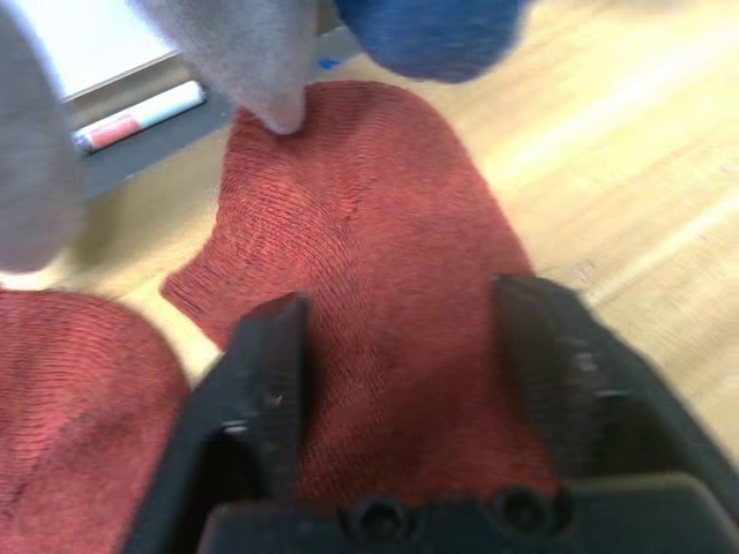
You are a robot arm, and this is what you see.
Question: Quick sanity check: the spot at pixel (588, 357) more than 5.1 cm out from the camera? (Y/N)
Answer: Y

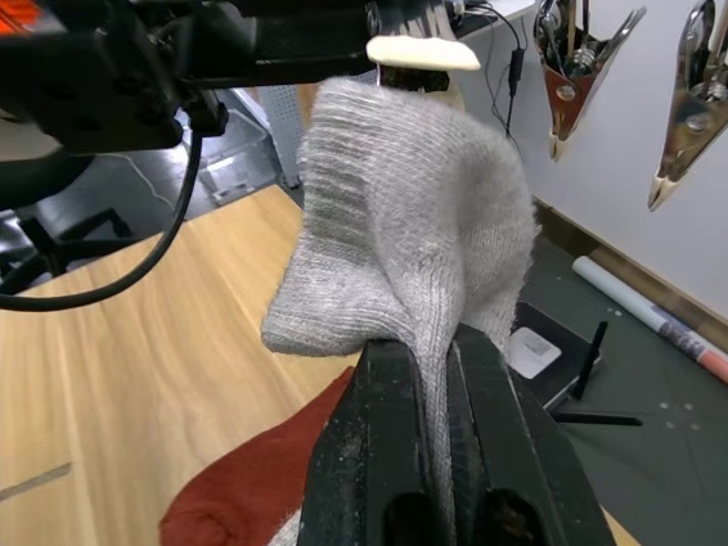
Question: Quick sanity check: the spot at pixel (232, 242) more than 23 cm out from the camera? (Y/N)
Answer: Y

